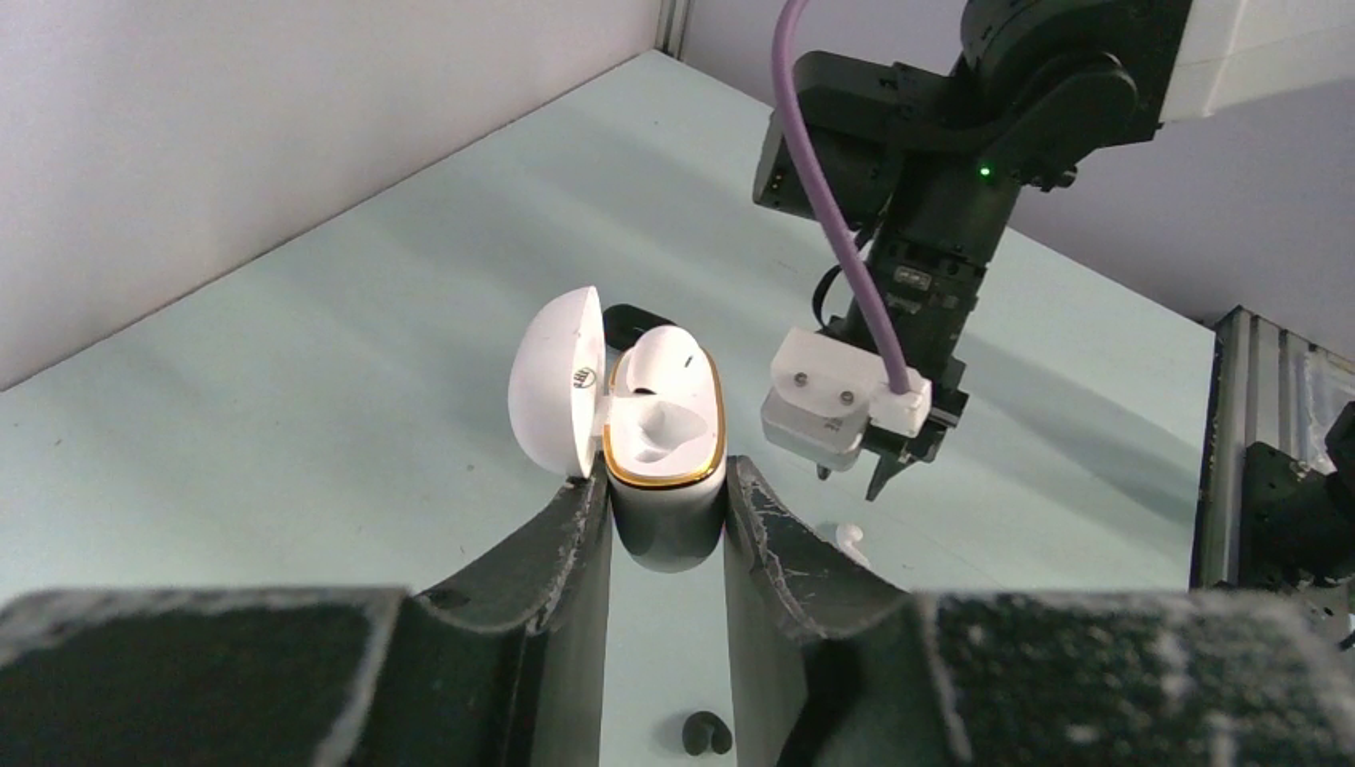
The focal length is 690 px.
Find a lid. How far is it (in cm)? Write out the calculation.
Position in the image: (561, 352)
Edge pixels: (511, 374), (601, 383)
Apparent span = √((601 − 511)² + (383 − 374)²) = 90 px
True span ≈ 1.7 cm
Depth = focal length × true span ÷ apparent span = 690 × 1.7 ÷ 90 = 13.0 cm
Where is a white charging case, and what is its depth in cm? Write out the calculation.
Position in the image: (646, 419)
Edge pixels: (532, 321), (715, 497)
Apparent span = √((715 − 532)² + (497 − 321)²) = 254 px
True span ≈ 4.9 cm
Depth = focal length × true span ÷ apparent span = 690 × 4.9 ÷ 254 = 13.3 cm
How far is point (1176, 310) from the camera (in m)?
0.773
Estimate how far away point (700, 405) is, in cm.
13.3
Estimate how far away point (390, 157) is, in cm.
59.9
